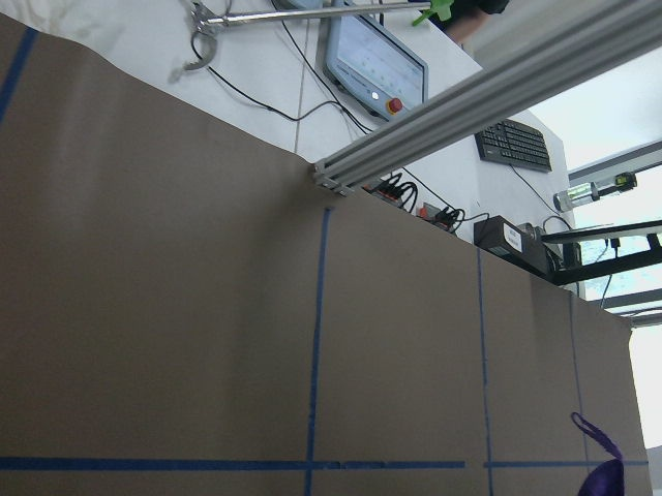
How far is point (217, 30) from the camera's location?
2.525 feet

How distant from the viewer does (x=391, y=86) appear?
3.357ft

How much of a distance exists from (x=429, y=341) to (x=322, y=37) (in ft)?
2.04

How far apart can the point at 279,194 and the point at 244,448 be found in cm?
31.2

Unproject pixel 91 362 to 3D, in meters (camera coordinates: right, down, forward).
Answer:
(-0.217, 0.101, 0.435)

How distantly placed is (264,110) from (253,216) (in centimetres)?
27.8

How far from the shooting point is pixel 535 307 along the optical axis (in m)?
1.06

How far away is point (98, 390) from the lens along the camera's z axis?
0.43 metres

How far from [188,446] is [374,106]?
0.73 m

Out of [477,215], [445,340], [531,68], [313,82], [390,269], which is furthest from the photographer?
[477,215]

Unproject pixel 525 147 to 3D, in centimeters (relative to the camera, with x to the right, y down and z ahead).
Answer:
(59.4, -31.7, 147.1)

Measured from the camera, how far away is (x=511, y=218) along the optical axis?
1.32 metres

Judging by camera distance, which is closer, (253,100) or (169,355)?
(169,355)

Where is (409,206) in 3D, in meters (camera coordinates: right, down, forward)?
(0.159, -0.092, 0.986)

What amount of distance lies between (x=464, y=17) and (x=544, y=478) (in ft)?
4.41

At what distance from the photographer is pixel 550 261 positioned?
4.333ft

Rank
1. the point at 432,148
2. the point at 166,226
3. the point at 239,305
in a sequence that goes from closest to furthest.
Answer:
the point at 166,226, the point at 239,305, the point at 432,148

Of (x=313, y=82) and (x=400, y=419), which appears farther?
(x=313, y=82)

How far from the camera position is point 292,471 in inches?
21.51

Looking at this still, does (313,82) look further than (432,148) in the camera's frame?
Yes

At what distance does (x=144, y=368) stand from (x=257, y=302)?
0.493ft

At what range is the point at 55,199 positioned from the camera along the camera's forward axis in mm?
447

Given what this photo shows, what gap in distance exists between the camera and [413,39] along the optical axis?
1.19m
